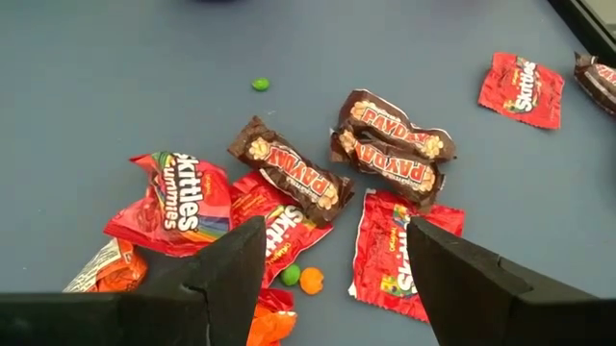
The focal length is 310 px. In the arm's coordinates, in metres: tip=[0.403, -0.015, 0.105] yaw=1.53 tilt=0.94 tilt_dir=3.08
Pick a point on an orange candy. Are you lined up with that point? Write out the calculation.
Orange candy: at (311, 279)
Where the gripper would land if it went straight down: (320, 295)
Gap right in the image ~ -0.005 m
Gap up in the image ~ 0.009 m
Image right, in the arm's axes = (cos(yaw), sin(yaw)) = (cos(1.53), sin(1.53)) = (0.041, 0.999)
Image up, in the arm's axes = (-sin(yaw), cos(yaw)) = (-0.999, 0.041)
Move = gap right * image right + gap up * image up = -0.005 * (0.041, 0.999) + 0.009 * (-0.999, 0.041) = (-0.009, -0.005) m
New position = tip + move = (0.403, -0.015) + (-0.009, -0.005) = (0.394, -0.020) m
Length of the move = sqrt((-0.009)**2 + (-0.005)**2) = 0.010 m
Lined up (within 0.02 m)? 0.010 < 0.02, so yes
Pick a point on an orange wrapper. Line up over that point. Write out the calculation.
Orange wrapper: at (114, 270)
Where the gripper would land if it went straight down: (320, 295)
Gap right in the image ~ -0.119 m
Gap up in the image ~ 0.005 m
Image right, in the arm's axes = (cos(yaw), sin(yaw)) = (cos(1.53), sin(1.53)) = (0.041, 0.999)
Image up, in the arm's axes = (-sin(yaw), cos(yaw)) = (-0.999, 0.041)
Move = gap right * image right + gap up * image up = -0.119 * (0.041, 0.999) + 0.005 * (-0.999, 0.041) = (-0.010, -0.119) m
New position = tip + move = (0.403, -0.015) + (-0.010, -0.119) = (0.393, -0.134) m
Length of the move = sqrt((-0.010)**2 + (-0.119)**2) = 0.119 m
Already lined up (within 0.02 m)? 0.119 >= 0.02, so no
